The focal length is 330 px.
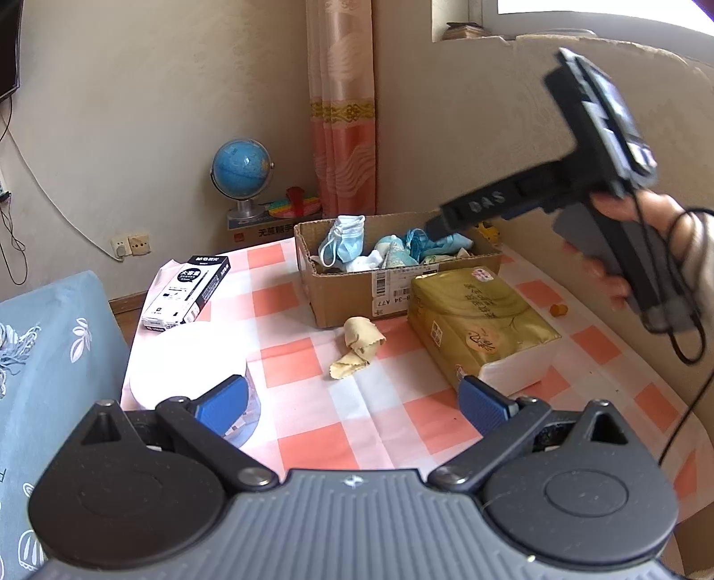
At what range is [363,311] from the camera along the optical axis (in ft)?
1.176

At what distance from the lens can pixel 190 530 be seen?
41 mm

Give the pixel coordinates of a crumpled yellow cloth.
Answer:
[359, 345]

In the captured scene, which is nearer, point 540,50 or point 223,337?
point 223,337

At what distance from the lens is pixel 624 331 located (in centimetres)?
32.5

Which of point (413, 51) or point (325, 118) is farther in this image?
point (325, 118)

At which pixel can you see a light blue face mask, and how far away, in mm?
(343, 238), 370 mm

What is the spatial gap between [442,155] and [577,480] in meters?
0.699

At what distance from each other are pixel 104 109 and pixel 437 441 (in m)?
1.396

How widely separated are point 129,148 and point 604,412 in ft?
4.575

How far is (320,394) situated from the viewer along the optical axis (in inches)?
11.51

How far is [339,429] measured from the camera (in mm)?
261

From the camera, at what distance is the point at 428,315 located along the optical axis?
314 mm

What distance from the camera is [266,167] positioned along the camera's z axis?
104.9cm

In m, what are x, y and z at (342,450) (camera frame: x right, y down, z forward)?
(-0.008, 0.119, 0.244)

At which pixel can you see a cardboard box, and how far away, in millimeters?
[343, 294], 336 millimeters

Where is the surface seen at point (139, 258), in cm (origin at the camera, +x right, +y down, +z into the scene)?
(-90.1, -17.3, 118.9)

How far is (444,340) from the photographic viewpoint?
288 mm

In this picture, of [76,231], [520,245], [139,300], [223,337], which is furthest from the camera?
[139,300]

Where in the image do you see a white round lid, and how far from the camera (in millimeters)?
(187, 364), 231 millimeters

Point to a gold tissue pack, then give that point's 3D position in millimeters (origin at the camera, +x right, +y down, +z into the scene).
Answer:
[477, 319], at (108, 17, 275)

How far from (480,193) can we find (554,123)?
0.323 meters

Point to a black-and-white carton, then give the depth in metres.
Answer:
[187, 292], 0.396 metres
